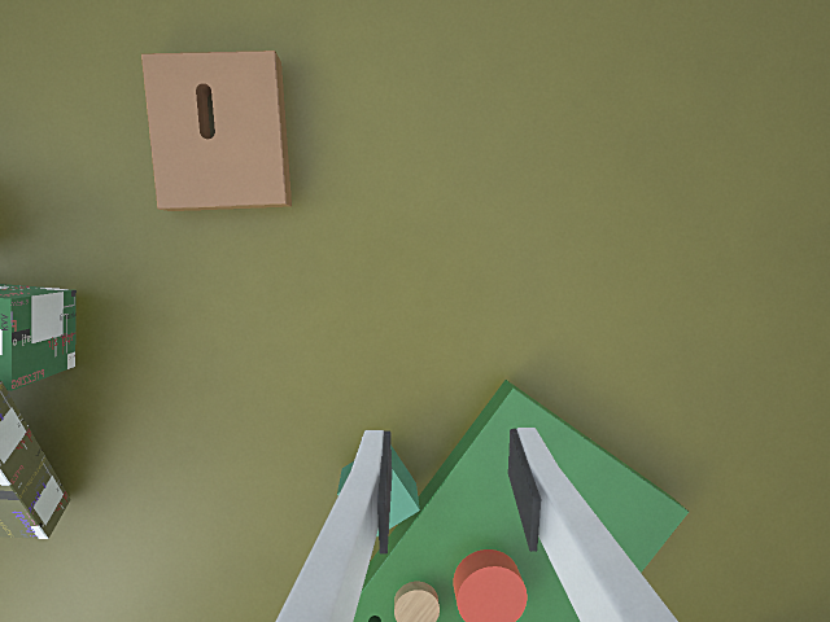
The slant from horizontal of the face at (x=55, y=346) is 90°.
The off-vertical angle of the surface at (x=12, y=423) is 0°.
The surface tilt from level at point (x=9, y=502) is 32°.
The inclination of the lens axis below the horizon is 82°.
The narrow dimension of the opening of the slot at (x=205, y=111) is 0.007 m.
